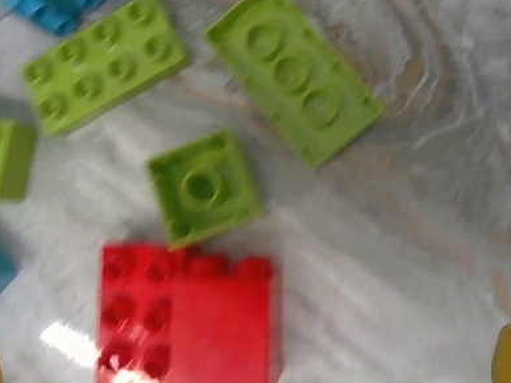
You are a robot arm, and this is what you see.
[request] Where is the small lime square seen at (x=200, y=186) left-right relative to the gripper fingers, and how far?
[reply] 0.6 in to the left
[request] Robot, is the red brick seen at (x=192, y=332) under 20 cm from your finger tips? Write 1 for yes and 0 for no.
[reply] 1
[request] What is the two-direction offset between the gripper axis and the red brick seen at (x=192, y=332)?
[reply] 0.6 in to the left / 1.8 in down
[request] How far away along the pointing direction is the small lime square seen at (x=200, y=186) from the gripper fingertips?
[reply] 3.5 in
